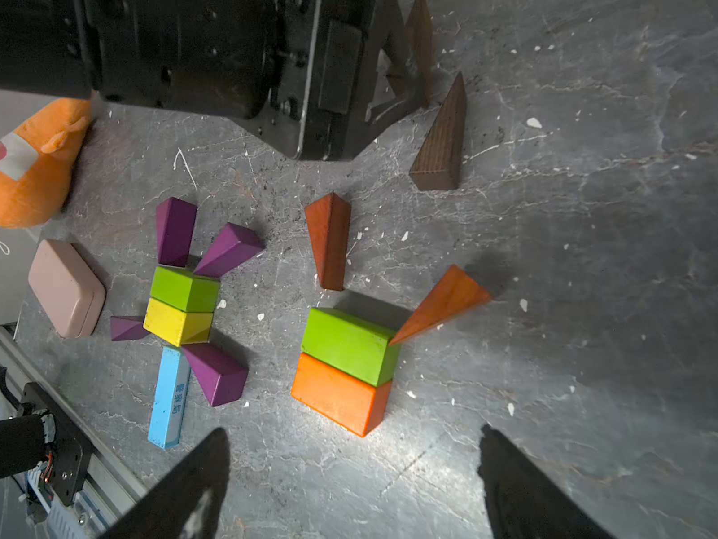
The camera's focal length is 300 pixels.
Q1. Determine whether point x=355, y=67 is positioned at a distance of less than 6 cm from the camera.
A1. no

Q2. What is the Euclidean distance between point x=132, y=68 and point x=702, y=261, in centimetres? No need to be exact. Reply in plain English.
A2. ~25 cm

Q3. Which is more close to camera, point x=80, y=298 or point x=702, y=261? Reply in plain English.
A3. Point x=702, y=261.

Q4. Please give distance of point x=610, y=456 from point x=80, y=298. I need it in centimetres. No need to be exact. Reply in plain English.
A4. It's about 52 cm.

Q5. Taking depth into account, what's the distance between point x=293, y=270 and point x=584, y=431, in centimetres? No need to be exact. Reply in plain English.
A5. Roughly 22 cm in a straight line.

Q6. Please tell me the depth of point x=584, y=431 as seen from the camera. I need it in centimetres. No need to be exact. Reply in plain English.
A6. Around 16 cm.

